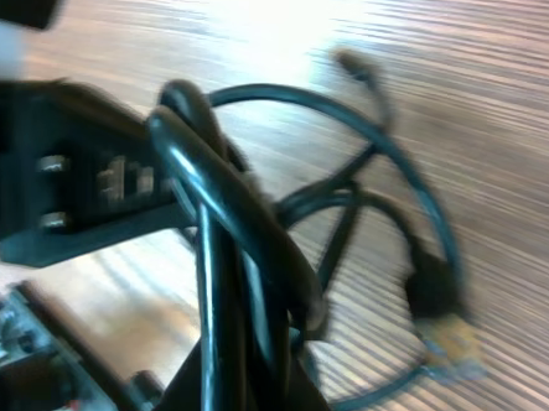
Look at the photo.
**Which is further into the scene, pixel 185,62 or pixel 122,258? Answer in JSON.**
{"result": "pixel 122,258"}

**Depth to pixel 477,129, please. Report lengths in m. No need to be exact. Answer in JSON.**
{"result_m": 0.21}

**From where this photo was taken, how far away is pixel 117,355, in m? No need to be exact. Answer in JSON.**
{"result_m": 0.39}

